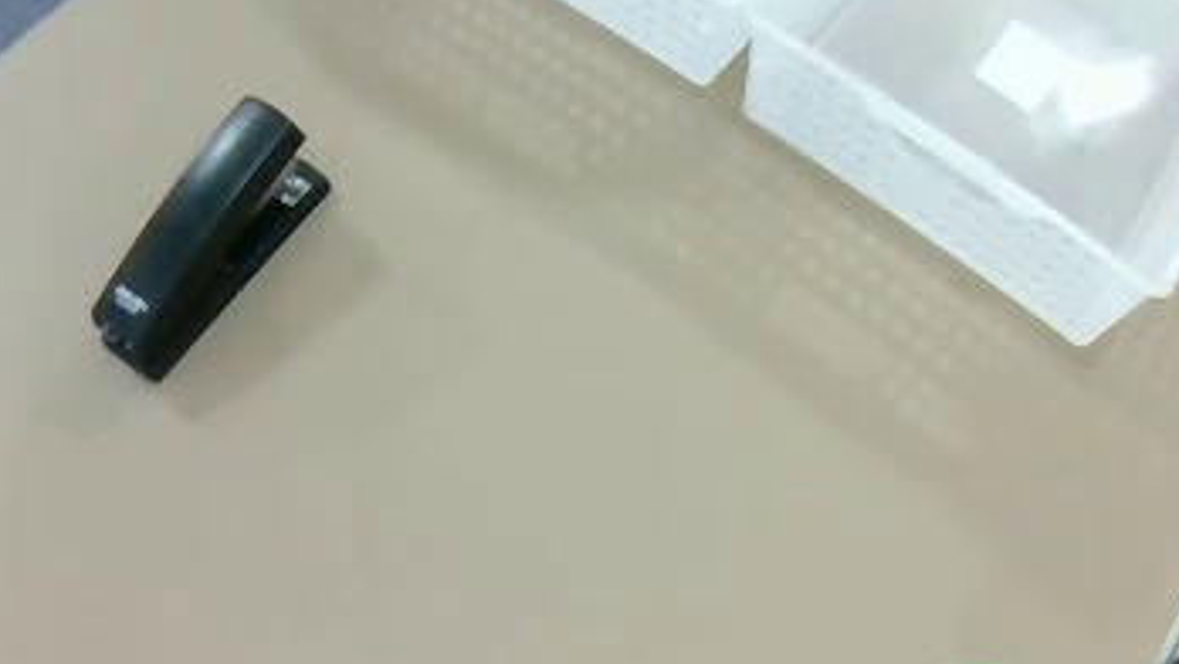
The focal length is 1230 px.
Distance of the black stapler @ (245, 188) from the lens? I'd say 19 inches.
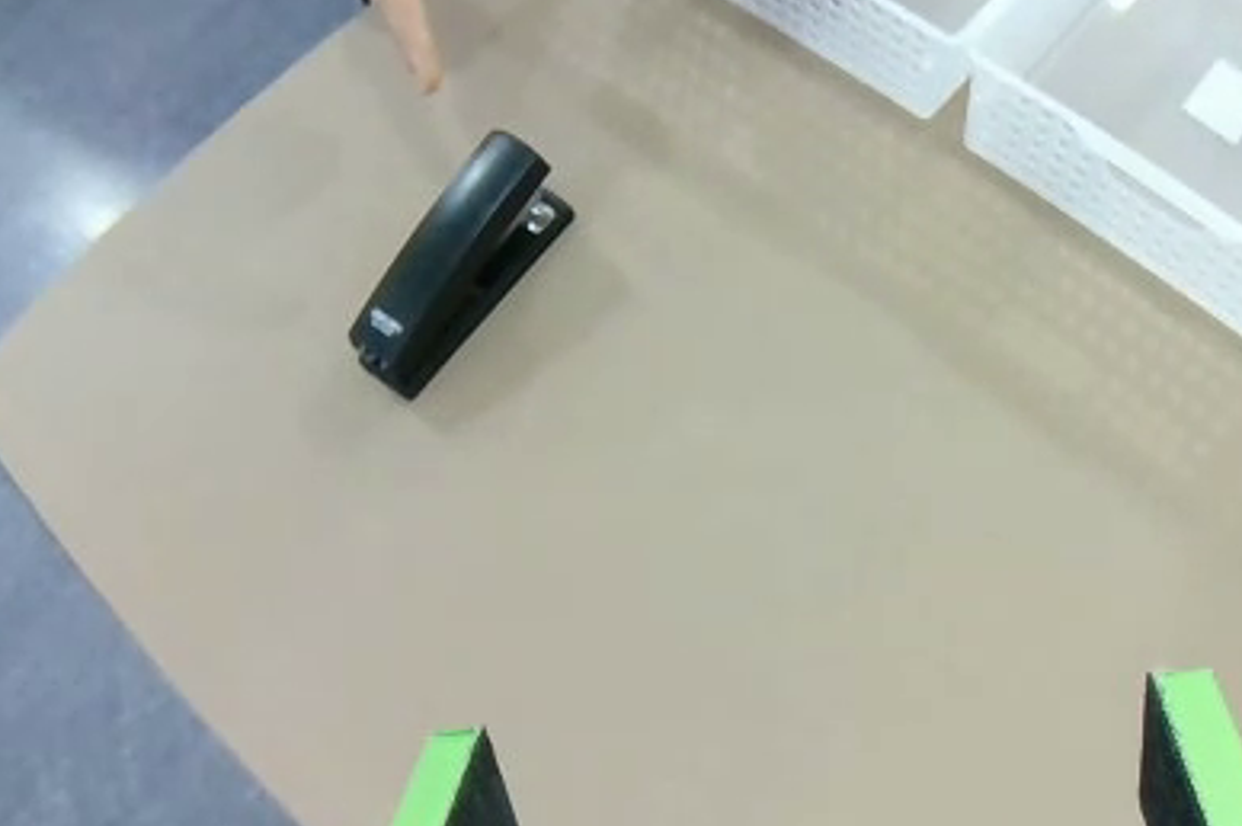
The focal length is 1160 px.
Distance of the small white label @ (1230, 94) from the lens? I'd say 23 inches.
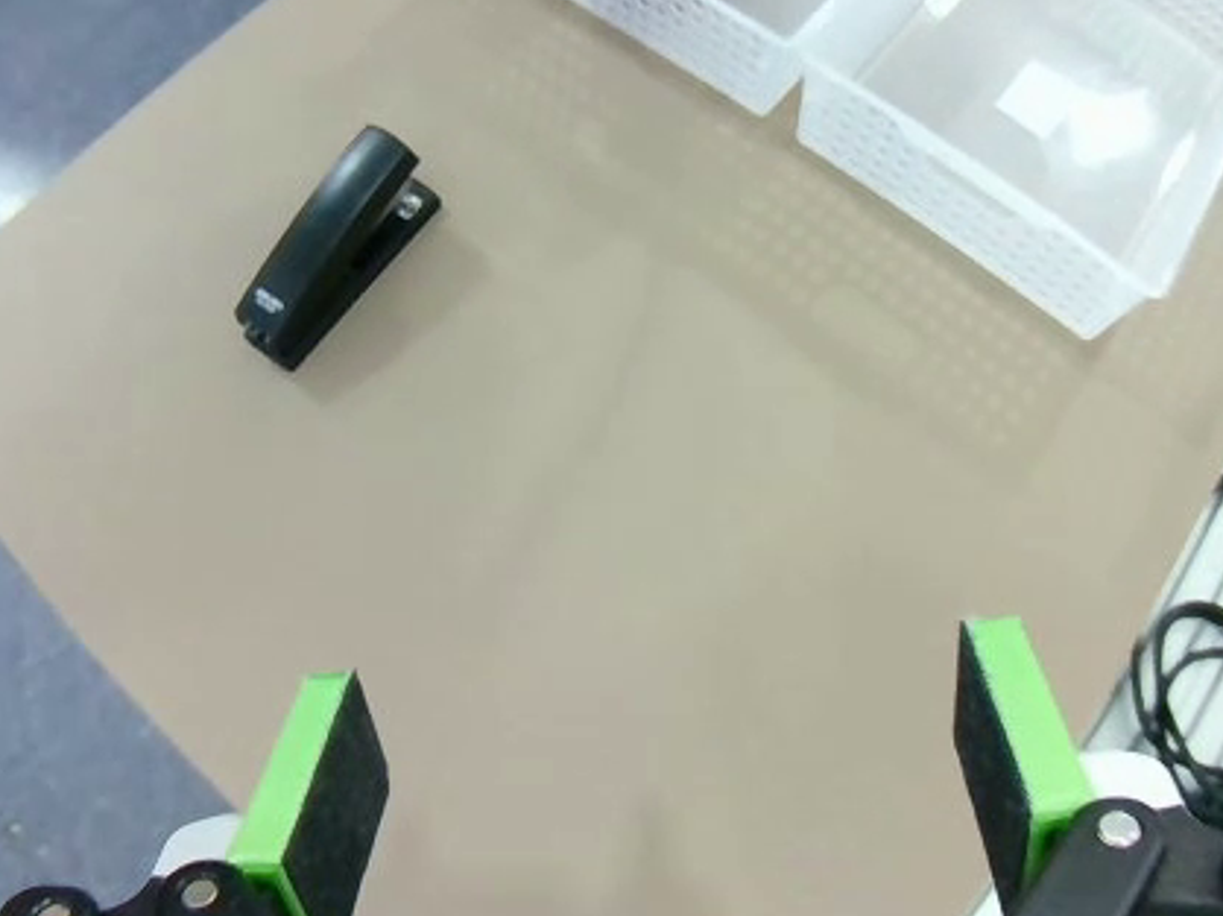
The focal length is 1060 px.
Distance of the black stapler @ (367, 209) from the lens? I'd say 19 inches.
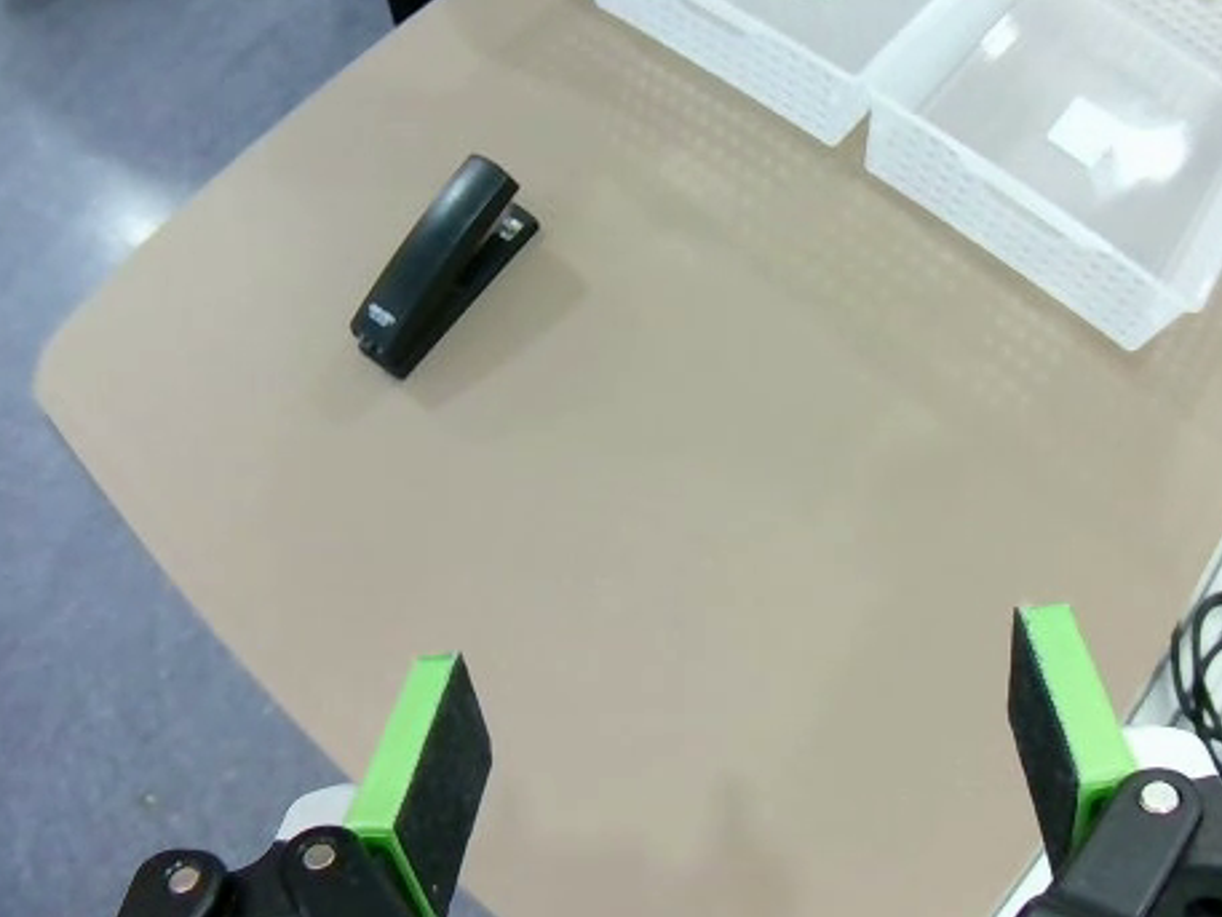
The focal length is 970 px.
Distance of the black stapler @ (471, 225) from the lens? I'd say 19 inches.
